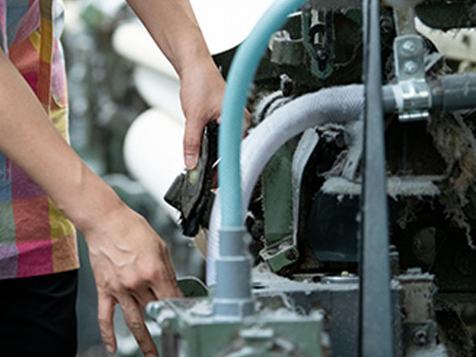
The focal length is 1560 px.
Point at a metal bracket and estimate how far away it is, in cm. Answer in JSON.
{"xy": [411, 79], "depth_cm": 143.6}
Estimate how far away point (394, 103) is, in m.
1.411
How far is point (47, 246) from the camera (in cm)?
190.4
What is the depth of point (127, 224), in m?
1.500
